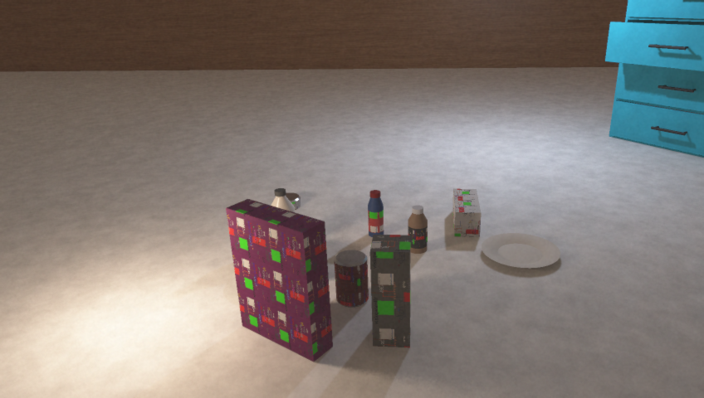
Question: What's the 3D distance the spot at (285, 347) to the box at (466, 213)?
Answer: Just about 0.65 m.

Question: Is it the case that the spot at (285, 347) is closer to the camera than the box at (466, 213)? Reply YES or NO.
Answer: YES

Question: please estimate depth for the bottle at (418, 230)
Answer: Its depth is about 1.40 m.

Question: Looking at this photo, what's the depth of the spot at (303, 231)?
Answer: I'd estimate 0.93 m.

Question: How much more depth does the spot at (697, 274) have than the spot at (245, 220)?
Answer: 0.25 m behind.

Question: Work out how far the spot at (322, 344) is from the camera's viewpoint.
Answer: It's about 1.04 m away.

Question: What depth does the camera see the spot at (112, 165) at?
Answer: Depth: 2.26 m.

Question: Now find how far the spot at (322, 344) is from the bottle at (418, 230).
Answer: roughly 0.47 m

